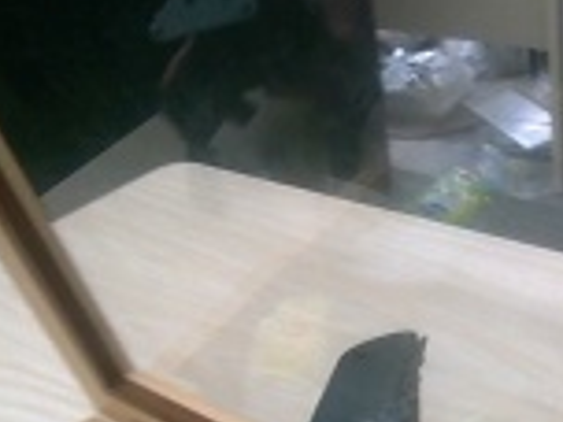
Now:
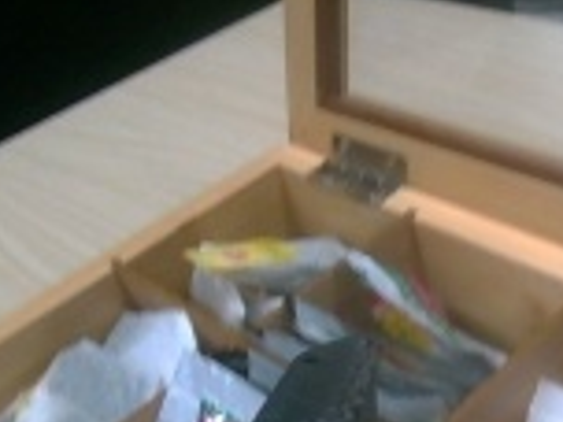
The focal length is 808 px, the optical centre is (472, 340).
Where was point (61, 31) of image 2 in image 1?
out of view
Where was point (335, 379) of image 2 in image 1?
on the gripper
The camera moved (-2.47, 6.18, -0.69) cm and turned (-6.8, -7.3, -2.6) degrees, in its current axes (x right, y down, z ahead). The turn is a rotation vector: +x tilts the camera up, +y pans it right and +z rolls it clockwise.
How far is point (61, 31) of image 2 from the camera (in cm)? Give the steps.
Match in image 1: out of view, so can't triangulate
Depth by eye ~ 84.1 cm
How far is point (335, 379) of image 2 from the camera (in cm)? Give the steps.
Match in image 1: it moves with the camera, so can't triangulate
Depth by eye ~ 9.0 cm
